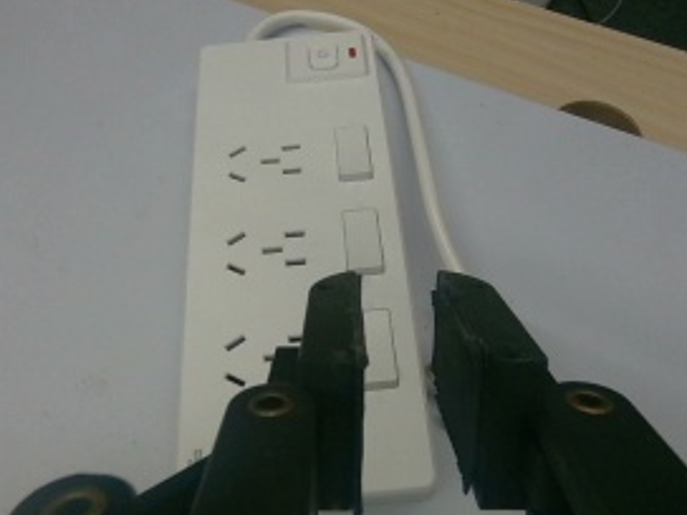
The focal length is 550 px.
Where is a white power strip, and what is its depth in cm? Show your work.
Pixel: (294, 215)
Endpoints: (188, 266), (405, 266)
Apparent size = 405 − 188 = 217 px
Physical size ≈ 8.5 cm
Depth = focal length × physical size / apparent size = 550 × 8.5 / 217 = 21.5 cm
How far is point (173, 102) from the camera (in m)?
0.289
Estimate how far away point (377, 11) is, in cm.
33.9
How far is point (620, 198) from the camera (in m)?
0.246
